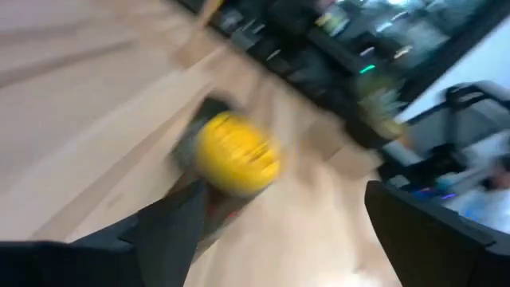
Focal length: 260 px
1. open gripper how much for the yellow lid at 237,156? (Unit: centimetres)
I'd say 4.7 cm.
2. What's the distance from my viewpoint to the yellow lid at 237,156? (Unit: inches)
Approximately 5.3 in.
